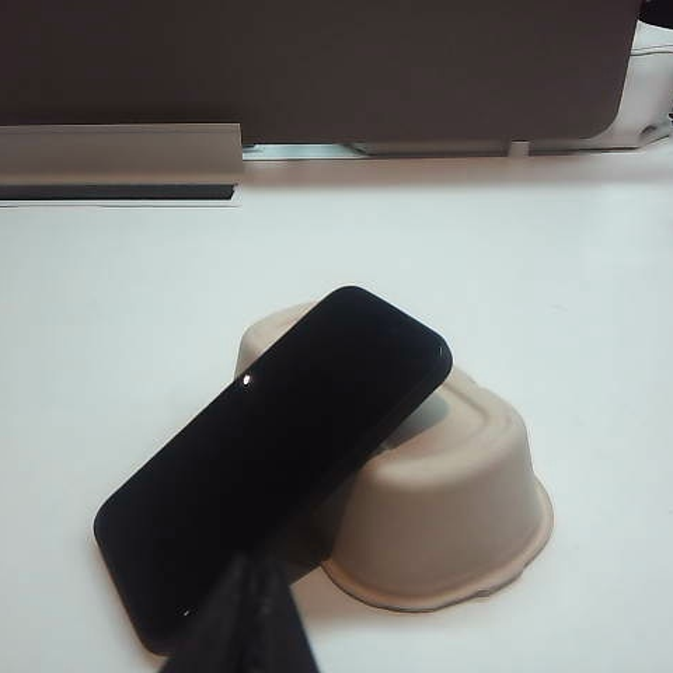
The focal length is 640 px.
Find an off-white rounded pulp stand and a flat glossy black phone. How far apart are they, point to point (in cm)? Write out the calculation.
Off-white rounded pulp stand: pixel (450, 505), depth ≈ 24.7 cm
Flat glossy black phone: pixel (275, 461), depth ≈ 25.2 cm
Offset in the image plane ≈ 7.0 cm
Depth offset = 25.2 − 24.7 = 0.5 cm
Distance = √(offset in the image plane² + depth offset²) = √(7.0² + 0.5²) = 7.0 cm
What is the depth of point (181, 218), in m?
0.628
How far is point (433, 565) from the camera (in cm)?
25.3
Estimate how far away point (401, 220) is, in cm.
61.0
